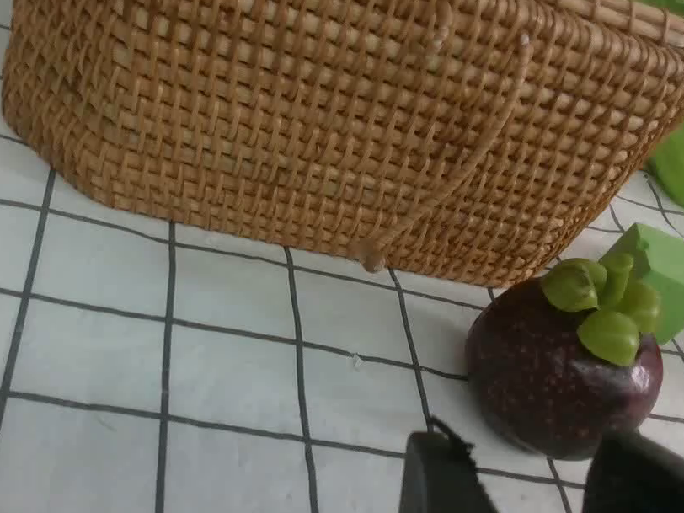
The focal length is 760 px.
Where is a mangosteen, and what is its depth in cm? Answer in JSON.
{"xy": [563, 357], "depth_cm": 24.5}
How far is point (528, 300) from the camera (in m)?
0.259
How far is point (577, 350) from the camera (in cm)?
24.4
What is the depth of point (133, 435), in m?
0.234
